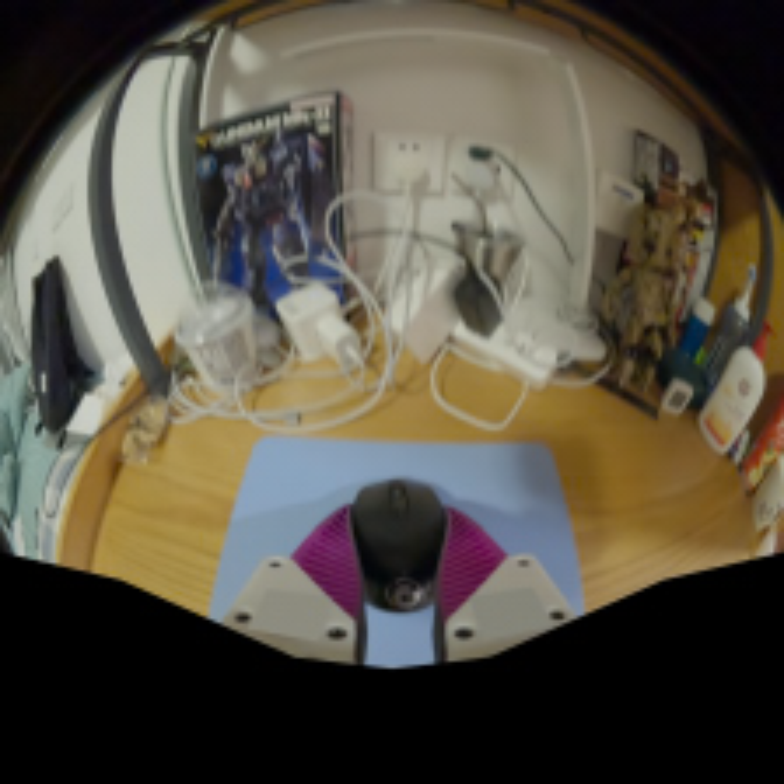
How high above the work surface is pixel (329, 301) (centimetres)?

6.3 centimetres

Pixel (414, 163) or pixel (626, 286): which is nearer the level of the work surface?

pixel (626, 286)

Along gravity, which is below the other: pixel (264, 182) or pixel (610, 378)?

pixel (610, 378)

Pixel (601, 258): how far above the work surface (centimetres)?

10.5 centimetres

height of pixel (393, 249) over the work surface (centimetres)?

7.9 centimetres

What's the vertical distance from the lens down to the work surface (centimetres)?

21.4 centimetres

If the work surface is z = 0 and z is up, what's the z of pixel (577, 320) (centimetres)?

2.9 centimetres

